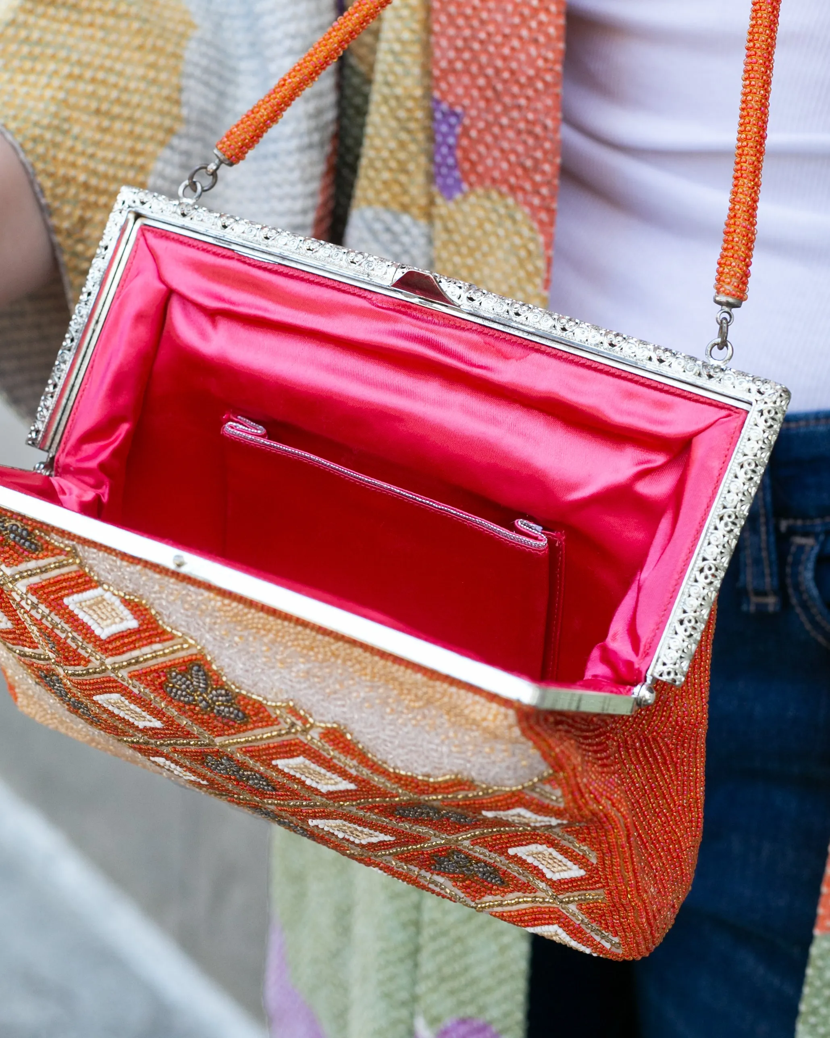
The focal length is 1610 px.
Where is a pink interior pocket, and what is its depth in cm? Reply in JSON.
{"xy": [393, 552], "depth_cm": 56.1}
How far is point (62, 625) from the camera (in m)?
0.516
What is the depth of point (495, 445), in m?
0.529
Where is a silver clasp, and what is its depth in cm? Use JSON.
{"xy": [723, 331], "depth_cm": 50.2}
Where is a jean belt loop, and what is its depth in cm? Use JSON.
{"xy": [760, 555], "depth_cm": 57.4}
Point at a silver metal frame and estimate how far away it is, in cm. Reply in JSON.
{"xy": [479, 313], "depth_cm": 52.3}
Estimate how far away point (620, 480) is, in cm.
51.7
